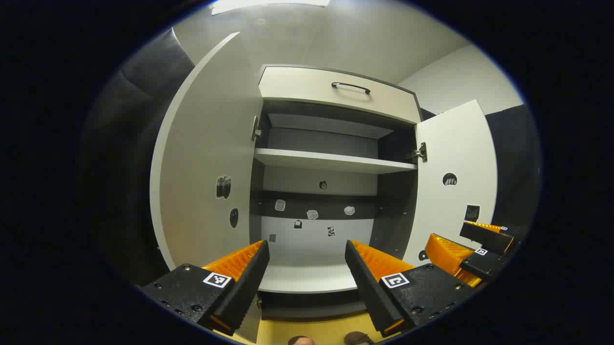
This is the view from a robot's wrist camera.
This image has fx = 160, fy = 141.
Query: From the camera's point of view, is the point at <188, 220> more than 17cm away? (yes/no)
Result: No
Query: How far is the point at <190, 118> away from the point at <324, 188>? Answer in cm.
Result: 54.9cm
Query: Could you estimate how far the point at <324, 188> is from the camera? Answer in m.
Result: 0.606m
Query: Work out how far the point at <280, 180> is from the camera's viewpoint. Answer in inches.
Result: 23.5in
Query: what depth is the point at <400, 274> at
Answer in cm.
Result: 5.9cm
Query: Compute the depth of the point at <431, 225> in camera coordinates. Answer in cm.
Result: 29.7cm
